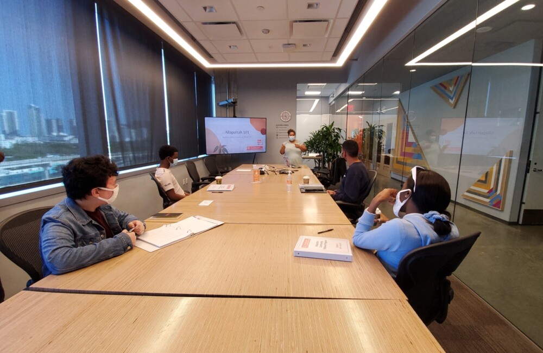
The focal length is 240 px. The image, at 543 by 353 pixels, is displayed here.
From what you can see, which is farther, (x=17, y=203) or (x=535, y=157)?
(x=17, y=203)

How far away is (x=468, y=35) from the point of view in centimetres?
207

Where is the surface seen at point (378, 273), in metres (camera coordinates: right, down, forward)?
(0.46, 0.42, 1.03)

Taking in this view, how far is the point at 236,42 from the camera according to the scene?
13.2 ft

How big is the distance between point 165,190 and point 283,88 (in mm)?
4972

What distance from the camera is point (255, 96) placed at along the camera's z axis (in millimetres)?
6668

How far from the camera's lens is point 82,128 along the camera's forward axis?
99.6 inches

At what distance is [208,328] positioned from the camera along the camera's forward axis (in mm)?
721

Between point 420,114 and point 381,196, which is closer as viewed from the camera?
point 381,196

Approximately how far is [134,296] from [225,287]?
12.9 inches

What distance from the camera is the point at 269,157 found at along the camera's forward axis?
22.8 ft

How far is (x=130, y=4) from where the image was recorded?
3.17 metres

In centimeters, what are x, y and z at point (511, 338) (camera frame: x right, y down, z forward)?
(159, 108, 158)

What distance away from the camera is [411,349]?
2.14ft

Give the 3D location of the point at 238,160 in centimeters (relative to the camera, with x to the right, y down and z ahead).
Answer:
(-97, -47, 702)

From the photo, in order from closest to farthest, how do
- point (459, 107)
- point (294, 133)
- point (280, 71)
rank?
point (459, 107), point (294, 133), point (280, 71)

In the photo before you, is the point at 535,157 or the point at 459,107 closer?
the point at 535,157

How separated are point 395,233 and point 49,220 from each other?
1540mm

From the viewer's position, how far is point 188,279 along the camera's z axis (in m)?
0.97

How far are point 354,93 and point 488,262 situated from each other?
4.49 meters

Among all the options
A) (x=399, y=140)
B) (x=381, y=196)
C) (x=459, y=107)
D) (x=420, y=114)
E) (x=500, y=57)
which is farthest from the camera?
(x=399, y=140)

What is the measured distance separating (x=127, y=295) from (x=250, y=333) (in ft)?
1.66

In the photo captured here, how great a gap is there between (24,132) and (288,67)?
5.52 metres
